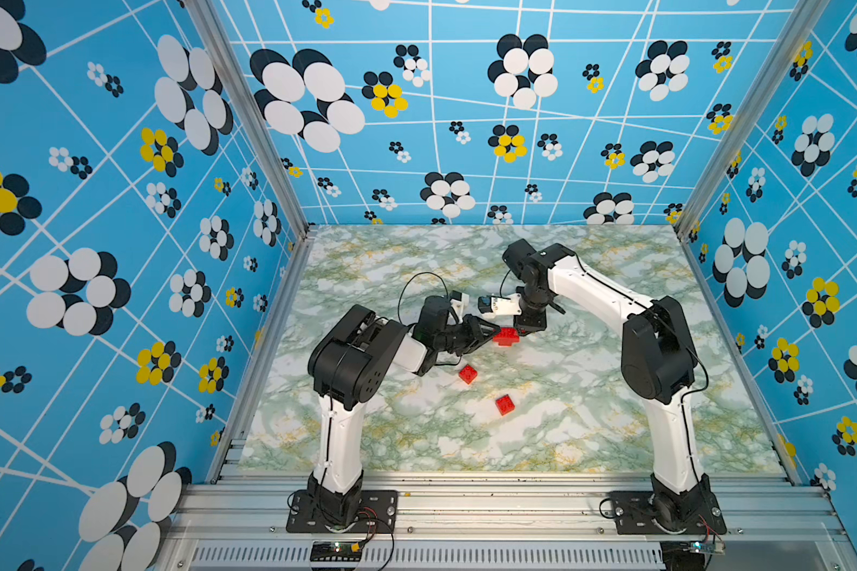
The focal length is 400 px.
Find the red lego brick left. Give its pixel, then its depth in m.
(469, 374), 0.912 m
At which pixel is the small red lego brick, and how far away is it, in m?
(505, 406), 0.866 m
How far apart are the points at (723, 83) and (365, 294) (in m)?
1.01
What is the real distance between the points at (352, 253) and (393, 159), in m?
0.30
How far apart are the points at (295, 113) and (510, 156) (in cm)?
55.1
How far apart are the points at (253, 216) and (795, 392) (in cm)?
131.0
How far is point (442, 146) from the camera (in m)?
1.06
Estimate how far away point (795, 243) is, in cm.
84.3
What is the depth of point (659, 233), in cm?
122.2
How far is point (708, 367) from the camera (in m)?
0.95
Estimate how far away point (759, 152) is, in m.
0.95
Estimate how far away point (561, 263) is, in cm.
69.5
